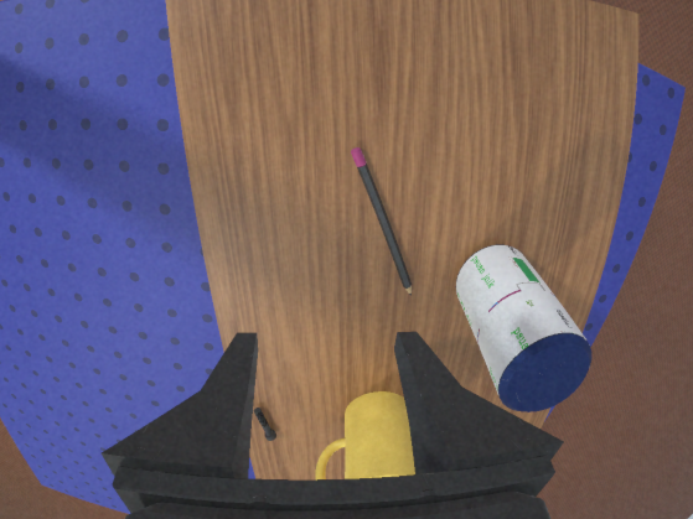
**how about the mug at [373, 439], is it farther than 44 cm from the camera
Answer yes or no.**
No.

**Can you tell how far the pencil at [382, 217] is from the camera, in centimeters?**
29.8

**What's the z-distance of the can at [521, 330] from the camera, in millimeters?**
230

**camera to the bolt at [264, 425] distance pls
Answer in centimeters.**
40.2

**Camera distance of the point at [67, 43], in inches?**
8.9

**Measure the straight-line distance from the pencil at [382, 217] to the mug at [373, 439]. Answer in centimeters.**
19.5

